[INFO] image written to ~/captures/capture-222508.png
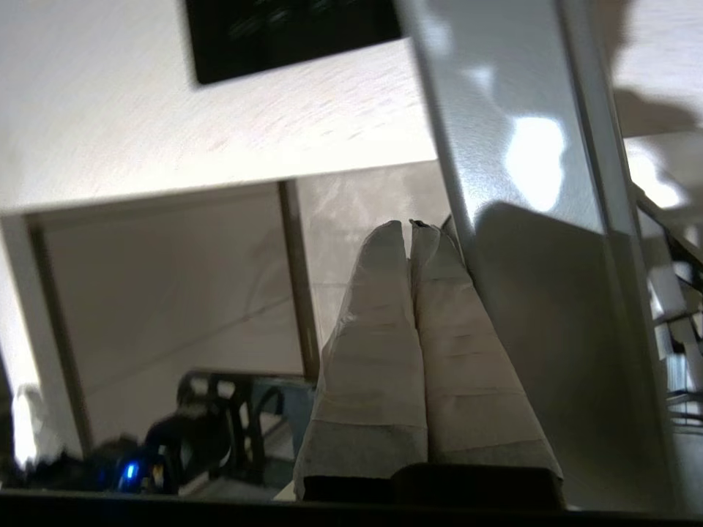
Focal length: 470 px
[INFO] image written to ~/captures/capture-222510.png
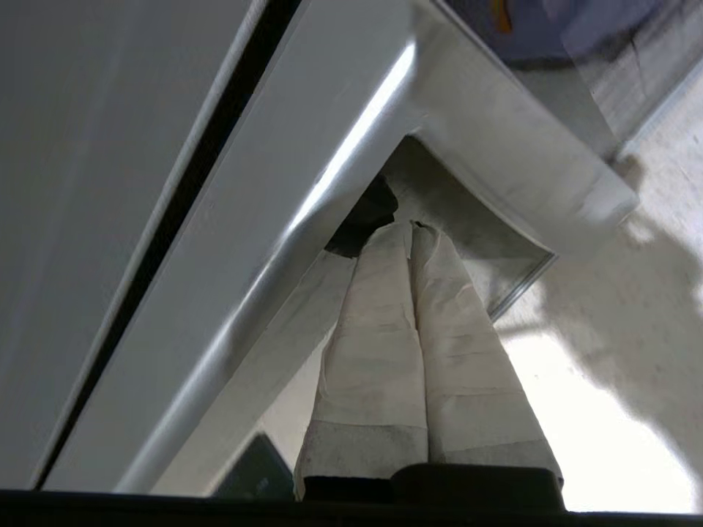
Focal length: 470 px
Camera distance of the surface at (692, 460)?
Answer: 11.6 inches
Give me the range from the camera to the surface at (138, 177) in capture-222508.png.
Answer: 21.9 inches
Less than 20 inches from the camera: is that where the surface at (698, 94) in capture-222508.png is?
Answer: yes
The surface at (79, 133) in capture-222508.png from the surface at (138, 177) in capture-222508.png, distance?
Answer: 4.4 inches
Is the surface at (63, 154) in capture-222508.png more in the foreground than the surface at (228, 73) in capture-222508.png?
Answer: no
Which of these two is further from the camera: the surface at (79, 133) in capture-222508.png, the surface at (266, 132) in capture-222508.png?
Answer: the surface at (79, 133) in capture-222508.png
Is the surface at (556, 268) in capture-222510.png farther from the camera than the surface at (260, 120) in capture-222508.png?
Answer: no
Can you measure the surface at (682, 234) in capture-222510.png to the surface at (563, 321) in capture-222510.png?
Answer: 3.7 inches
